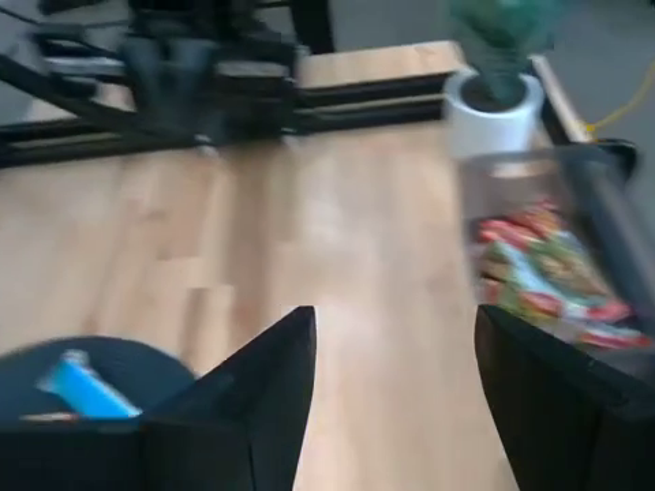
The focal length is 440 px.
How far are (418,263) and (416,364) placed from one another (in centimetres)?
10.5

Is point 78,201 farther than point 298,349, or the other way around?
point 78,201

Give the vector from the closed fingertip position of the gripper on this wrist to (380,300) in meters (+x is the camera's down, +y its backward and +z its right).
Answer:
(0.033, -0.311, 0.034)

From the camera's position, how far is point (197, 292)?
0.455 metres

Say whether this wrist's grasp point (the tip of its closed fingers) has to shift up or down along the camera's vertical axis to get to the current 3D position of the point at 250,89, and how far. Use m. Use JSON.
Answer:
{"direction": "up", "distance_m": 0.150}

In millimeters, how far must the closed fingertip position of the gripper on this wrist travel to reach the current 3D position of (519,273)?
301

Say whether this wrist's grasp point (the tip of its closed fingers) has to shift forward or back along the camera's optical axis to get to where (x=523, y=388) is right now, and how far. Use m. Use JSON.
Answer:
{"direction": "back", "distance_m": 0.031}

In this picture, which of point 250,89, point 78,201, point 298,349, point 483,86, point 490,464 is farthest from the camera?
point 78,201

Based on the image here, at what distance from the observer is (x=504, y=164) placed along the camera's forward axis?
16.03 inches

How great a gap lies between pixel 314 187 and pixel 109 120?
0.944 ft

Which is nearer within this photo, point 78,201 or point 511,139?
point 511,139

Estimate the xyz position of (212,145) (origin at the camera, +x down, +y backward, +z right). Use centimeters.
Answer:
(-12.9, -57.9, -14.7)

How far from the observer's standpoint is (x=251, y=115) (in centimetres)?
55.4

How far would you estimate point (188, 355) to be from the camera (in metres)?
0.413

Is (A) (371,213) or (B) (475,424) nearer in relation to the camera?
(B) (475,424)

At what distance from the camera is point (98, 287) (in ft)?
1.565

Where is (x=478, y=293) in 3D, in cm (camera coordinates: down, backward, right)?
(4.3, -38.4, 13.3)

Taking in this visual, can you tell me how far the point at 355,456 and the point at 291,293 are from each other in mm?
161

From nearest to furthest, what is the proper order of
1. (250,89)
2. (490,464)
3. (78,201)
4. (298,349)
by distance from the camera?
(298,349)
(490,464)
(250,89)
(78,201)

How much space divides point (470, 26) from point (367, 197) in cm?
19.8

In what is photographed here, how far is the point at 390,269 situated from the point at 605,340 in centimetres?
19.3

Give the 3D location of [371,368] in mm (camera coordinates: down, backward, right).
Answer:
(106, -380, 39)

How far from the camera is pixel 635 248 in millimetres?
381

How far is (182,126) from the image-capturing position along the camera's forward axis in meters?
0.334

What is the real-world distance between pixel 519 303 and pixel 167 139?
18.81 inches

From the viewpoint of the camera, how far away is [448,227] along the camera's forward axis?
46.0 centimetres

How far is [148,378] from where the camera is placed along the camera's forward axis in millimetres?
402
